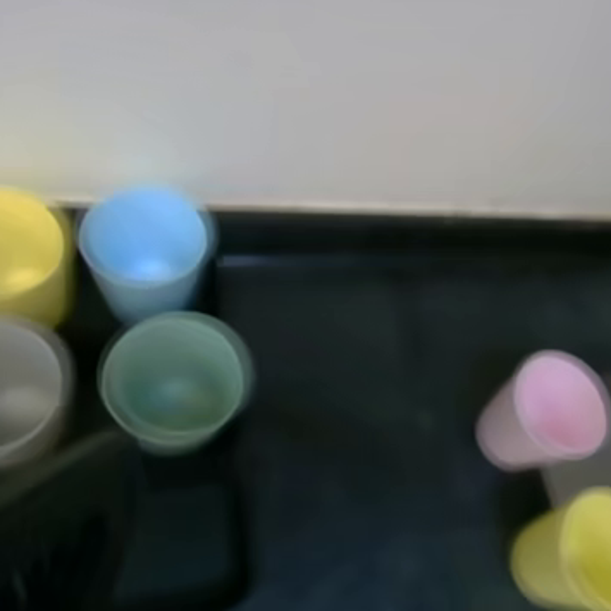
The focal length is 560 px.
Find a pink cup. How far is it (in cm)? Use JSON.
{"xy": [544, 424], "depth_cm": 42.5}
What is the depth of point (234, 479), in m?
0.38
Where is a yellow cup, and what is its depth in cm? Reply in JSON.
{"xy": [589, 565], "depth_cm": 38.5}
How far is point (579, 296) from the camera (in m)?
0.59
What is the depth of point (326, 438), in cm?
41.8
